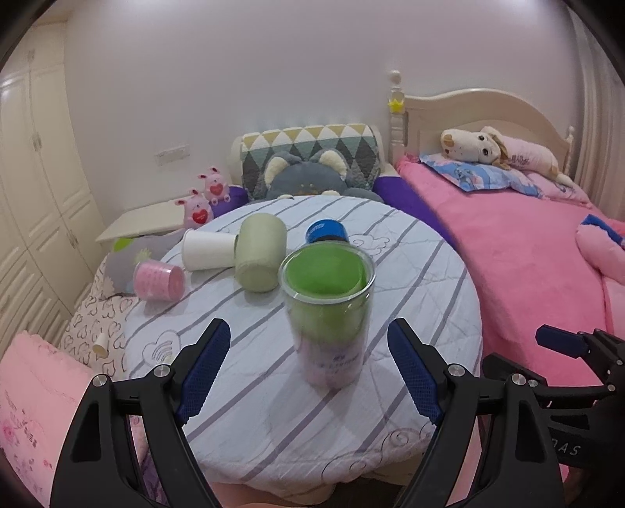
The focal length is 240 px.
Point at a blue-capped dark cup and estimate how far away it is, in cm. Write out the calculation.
Position in the image: (326, 232)
Opposite edges: (306, 231), (345, 230)
Span in pixels = sqrt((345 - 306)^2 + (231 - 230)^2) = 39 px
True span: about 5.6 cm
Distance = focal length * true span / span in pixels = 240 * 5.6 / 39 = 34.5 cm
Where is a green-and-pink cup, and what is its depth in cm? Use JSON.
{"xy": [327, 312], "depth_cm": 14.9}
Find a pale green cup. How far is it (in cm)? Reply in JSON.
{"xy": [259, 254], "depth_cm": 30.8}
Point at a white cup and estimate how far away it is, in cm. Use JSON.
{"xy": [206, 250], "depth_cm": 34.7}
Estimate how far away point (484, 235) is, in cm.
60.7
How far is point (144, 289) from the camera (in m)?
0.30
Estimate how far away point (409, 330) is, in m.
0.10
